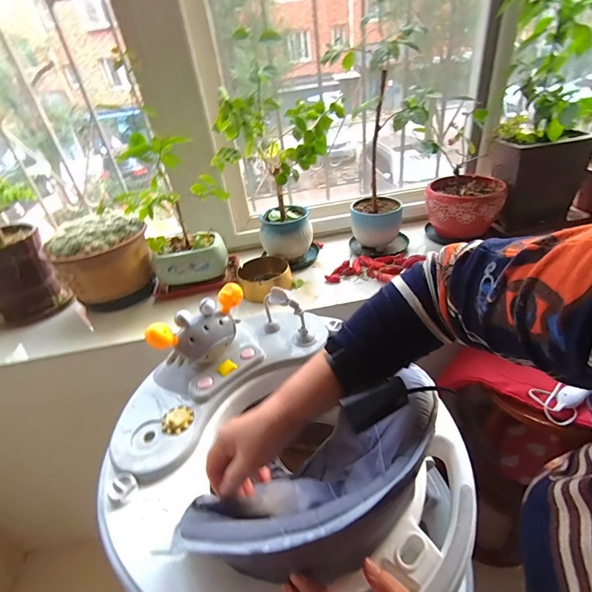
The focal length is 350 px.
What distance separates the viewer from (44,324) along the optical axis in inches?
40.08

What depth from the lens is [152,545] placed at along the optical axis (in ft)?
1.342

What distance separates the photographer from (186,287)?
0.946 metres

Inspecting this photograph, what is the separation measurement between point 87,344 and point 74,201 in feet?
1.902

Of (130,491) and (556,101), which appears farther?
(556,101)

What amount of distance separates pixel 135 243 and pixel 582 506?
92.3cm

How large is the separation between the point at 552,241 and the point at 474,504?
0.323 meters

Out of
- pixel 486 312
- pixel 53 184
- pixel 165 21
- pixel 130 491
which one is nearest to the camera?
pixel 486 312

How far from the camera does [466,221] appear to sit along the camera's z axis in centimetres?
91.9

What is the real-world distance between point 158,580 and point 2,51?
1253 millimetres

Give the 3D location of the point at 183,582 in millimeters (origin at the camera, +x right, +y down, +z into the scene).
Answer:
(-121, 310, 378)

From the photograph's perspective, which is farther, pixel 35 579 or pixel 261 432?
pixel 35 579

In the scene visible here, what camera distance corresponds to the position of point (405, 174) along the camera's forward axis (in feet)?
5.005

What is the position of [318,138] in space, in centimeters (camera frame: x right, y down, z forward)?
(5.2, -35.9, 79.3)

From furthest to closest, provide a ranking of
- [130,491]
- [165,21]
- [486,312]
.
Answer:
[165,21] > [130,491] > [486,312]

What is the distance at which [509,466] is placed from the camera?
1039mm

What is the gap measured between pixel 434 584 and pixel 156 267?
82.2 cm

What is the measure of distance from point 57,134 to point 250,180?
574mm

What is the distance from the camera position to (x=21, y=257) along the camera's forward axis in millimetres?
875

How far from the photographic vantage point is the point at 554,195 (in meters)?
1.054

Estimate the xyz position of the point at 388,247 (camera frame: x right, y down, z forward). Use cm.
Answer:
(27.4, -14.5, 103.7)

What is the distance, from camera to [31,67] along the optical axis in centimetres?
93.0
